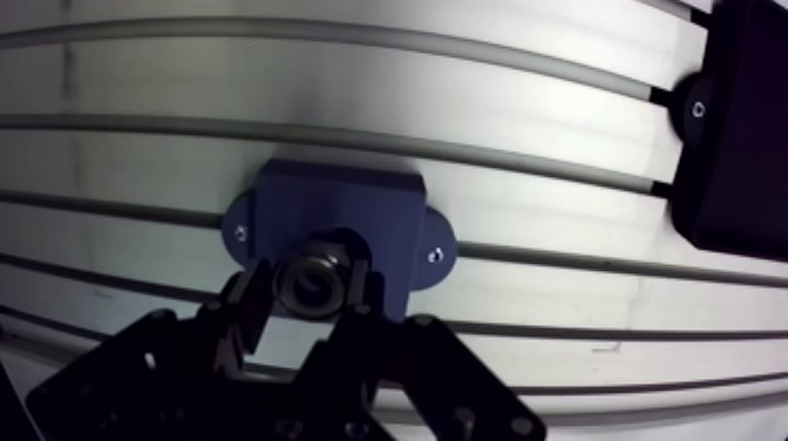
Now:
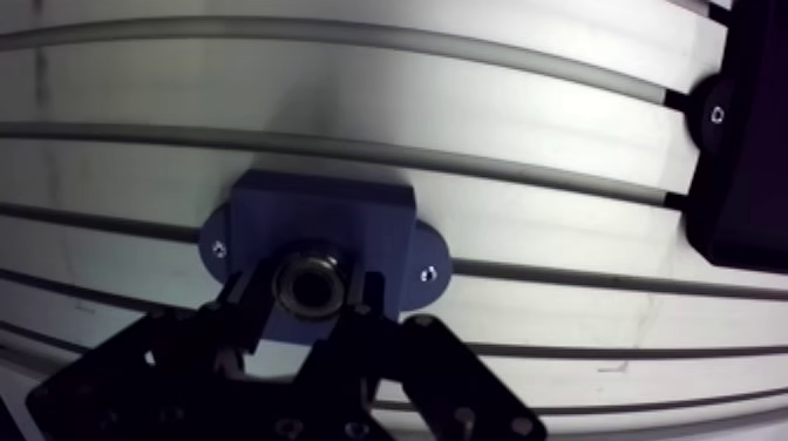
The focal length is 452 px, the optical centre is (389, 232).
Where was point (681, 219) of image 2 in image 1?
[667, 207]
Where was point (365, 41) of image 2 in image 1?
[378, 42]
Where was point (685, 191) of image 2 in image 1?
[670, 180]
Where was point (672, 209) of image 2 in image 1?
[658, 197]
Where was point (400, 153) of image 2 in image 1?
[409, 143]
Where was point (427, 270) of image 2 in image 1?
[434, 251]
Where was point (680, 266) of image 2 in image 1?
[667, 251]
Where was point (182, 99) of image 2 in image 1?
[208, 93]
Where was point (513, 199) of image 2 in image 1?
[511, 187]
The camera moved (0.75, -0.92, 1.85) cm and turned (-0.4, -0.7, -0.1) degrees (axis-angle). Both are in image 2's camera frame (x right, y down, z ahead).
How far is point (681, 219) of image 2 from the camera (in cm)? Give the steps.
In image 1: (667, 207)
Lens distortion: too large to triangulate
Depth by eye ≈ 20.3 cm
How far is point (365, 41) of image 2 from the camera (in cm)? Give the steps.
In image 1: (378, 42)
Lens distortion: too large to triangulate
Depth by eye ≈ 17.5 cm
